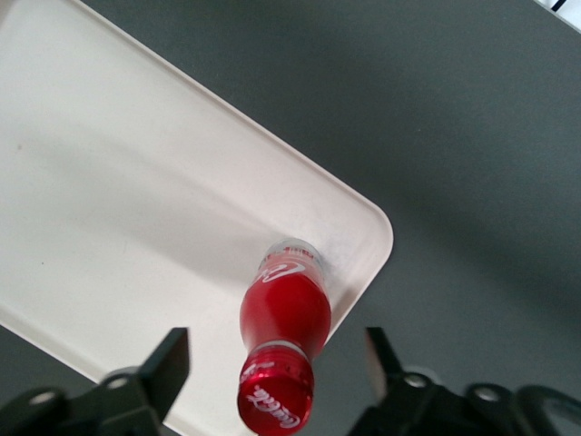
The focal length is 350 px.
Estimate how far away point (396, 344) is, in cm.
31.5
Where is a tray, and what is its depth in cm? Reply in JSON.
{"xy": [137, 228], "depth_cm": 29.9}
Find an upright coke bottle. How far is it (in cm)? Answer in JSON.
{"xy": [283, 313], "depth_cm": 16.6}
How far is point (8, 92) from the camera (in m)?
0.285
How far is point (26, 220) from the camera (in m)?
0.298
